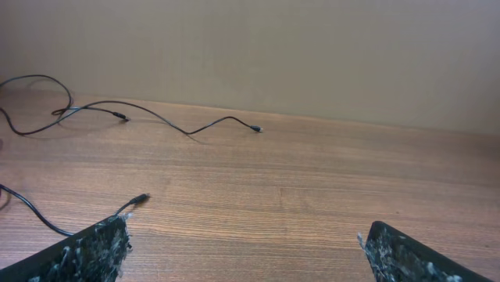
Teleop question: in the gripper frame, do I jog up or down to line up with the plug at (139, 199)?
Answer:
down
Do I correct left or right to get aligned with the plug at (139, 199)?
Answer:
left
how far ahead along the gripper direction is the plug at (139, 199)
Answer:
19.1 cm
